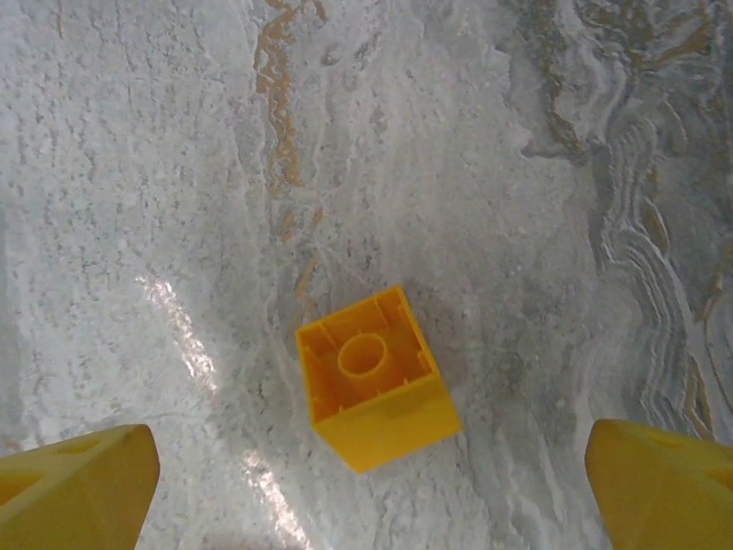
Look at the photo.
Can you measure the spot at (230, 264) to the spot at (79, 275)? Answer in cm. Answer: 4.7 cm.
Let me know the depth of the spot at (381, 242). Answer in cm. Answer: 13.0 cm.
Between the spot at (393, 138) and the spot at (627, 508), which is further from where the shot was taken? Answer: The spot at (393, 138).
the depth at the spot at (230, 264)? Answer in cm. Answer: 13.2 cm.
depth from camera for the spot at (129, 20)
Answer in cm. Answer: 13.3 cm.
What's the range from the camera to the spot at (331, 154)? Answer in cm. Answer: 13.1 cm.
